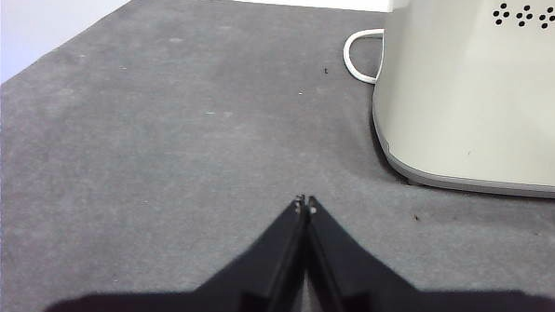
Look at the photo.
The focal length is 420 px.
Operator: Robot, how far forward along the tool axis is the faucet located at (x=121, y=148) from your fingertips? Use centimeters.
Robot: Not in view
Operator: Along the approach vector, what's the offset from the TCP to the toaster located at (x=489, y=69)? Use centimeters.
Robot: About 14.8 cm
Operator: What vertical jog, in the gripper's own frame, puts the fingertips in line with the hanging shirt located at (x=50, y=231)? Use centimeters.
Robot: No hanging shirt visible
